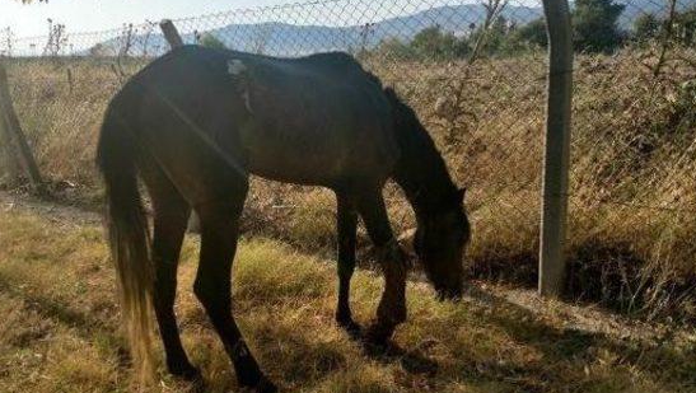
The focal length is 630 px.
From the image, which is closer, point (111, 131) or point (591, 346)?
point (111, 131)

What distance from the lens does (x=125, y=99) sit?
3000mm

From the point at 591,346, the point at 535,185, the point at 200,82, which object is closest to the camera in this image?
the point at 200,82

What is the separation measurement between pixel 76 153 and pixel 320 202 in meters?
4.20

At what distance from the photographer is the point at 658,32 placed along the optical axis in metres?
5.67

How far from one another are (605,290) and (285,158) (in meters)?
2.33

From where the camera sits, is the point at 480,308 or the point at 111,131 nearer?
the point at 111,131

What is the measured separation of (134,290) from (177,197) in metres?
0.54

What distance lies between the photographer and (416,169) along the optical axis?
394cm

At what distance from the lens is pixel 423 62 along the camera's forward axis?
280 inches

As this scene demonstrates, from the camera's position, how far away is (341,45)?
576 centimetres

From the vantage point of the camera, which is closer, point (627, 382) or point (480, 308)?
point (627, 382)

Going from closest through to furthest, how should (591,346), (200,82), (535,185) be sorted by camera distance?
(200,82) → (591,346) → (535,185)

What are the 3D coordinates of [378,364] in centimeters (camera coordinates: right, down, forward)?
(16, 89, 337)

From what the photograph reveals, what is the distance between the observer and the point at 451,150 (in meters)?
5.86

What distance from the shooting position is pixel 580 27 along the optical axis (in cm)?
2073

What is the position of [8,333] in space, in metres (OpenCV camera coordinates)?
(-1.96, 0.79, 3.59)

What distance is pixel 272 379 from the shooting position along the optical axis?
322 centimetres

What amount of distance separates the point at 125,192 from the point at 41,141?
268 inches

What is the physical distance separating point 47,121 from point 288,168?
7.25m

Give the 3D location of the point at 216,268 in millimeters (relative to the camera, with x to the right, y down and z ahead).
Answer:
(-625, 345, 2994)

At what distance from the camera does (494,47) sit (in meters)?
6.94

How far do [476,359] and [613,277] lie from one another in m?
1.44
